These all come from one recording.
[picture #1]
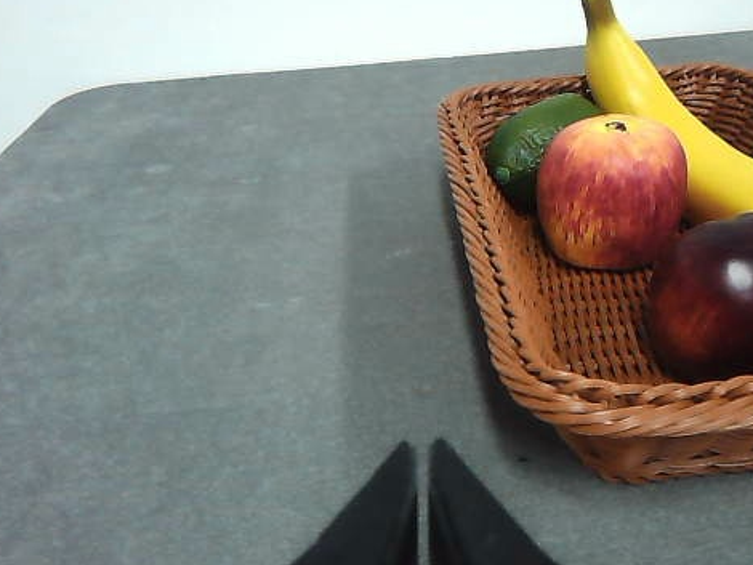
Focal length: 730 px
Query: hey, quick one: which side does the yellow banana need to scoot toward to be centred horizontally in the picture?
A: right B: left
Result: B: left
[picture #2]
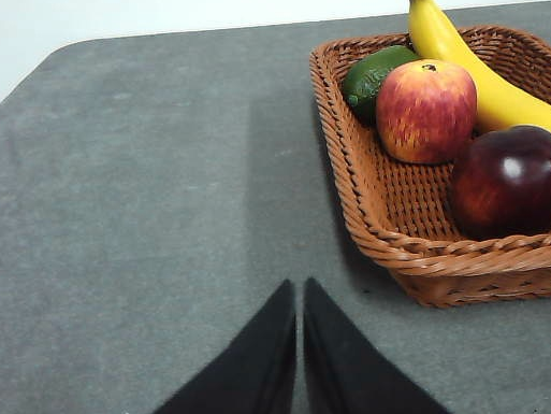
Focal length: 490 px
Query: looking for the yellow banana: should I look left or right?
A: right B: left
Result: A: right
